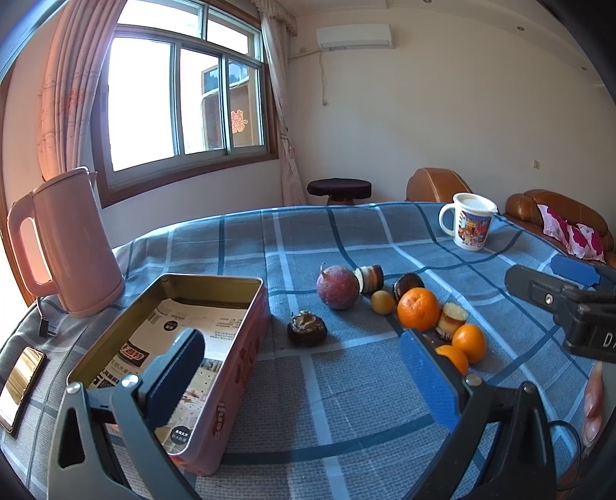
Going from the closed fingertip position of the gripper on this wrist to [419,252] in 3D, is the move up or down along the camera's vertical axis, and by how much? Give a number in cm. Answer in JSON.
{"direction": "up", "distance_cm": 5.4}

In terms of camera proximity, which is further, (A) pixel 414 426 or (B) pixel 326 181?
(B) pixel 326 181

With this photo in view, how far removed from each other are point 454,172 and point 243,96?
190.4cm

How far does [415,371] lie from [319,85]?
2.772 metres

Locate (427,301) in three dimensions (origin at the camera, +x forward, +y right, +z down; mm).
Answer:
(213, 129, 39)

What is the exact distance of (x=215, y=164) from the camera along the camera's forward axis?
4.849 ft

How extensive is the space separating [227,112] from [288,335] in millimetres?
1905

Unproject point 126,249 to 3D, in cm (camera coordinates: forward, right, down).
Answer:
(39.8, -36.9, -2.9)

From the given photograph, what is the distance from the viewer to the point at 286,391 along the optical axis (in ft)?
0.581

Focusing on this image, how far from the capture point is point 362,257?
385mm

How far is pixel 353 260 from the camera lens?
380mm

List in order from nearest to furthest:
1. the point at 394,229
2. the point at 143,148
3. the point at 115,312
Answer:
the point at 115,312 → the point at 394,229 → the point at 143,148

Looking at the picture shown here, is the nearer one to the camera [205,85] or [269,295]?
[269,295]

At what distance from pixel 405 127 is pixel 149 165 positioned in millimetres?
2299

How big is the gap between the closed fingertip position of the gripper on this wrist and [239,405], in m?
0.101

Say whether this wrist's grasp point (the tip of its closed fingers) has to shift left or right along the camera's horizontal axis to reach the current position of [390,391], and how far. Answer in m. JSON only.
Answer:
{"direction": "right", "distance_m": 0.075}

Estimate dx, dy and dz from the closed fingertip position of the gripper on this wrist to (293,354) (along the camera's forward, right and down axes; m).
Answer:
(0.085, -0.007, 0.053)

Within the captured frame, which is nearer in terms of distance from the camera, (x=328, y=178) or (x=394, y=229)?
(x=394, y=229)

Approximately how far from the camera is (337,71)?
1.882m

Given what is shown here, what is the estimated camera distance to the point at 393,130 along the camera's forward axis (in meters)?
2.022

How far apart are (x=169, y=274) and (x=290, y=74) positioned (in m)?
2.764

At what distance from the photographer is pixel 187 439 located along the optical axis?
0.420ft

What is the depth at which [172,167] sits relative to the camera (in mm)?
1194

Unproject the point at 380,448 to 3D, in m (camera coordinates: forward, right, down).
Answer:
(0.122, 0.057, 0.132)

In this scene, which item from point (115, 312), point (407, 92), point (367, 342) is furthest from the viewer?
point (407, 92)

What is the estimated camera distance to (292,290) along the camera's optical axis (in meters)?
0.311

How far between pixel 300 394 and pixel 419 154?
2.552 m
